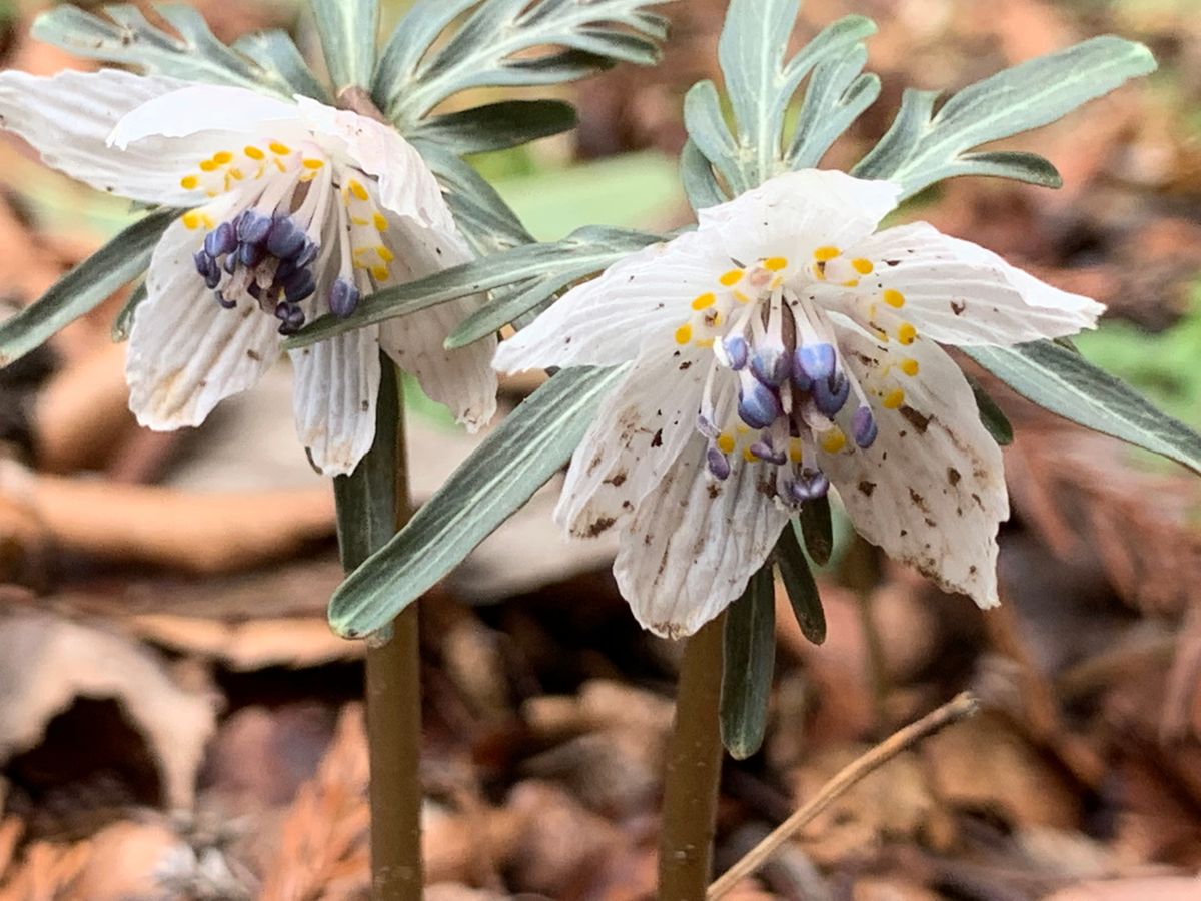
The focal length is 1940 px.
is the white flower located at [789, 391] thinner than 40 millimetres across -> yes
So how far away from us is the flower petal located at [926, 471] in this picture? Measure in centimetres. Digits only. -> 6.9
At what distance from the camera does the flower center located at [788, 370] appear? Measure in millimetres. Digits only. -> 66
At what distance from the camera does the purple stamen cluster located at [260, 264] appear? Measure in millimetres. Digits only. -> 72
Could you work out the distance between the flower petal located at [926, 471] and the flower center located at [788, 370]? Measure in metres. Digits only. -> 0.007
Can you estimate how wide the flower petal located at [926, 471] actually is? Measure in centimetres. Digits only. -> 0.6
